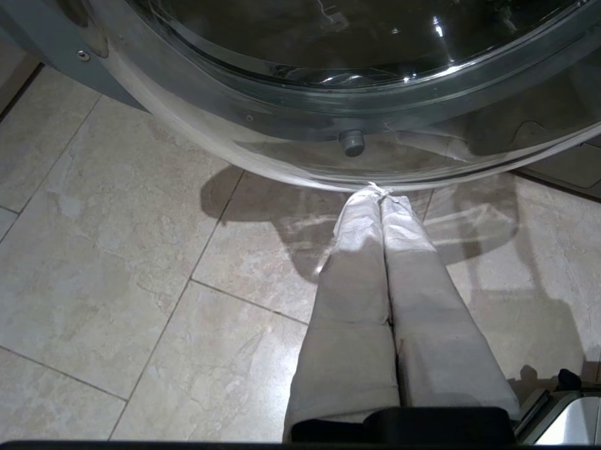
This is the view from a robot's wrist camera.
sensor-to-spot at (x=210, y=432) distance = 0.625 metres
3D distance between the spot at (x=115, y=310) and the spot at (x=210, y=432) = 0.251 metres
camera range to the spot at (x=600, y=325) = 0.619 metres
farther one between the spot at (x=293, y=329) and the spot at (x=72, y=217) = the spot at (x=72, y=217)
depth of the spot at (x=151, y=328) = 0.687 metres
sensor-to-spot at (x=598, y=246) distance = 0.664 metres
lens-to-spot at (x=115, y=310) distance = 0.704 metres
